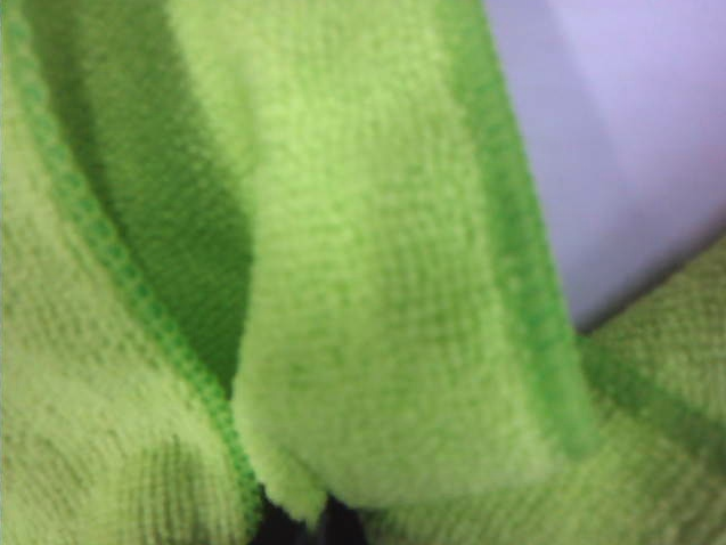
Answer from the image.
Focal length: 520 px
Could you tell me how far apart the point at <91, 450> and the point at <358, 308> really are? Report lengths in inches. 2.1 in
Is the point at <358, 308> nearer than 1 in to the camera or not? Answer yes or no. no
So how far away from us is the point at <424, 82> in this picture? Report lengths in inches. 2.8 in
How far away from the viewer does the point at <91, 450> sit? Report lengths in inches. 3.4 in
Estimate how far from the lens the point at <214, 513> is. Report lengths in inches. 3.2 in
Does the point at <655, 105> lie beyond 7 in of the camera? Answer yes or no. no
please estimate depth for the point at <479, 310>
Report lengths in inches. 2.8 in
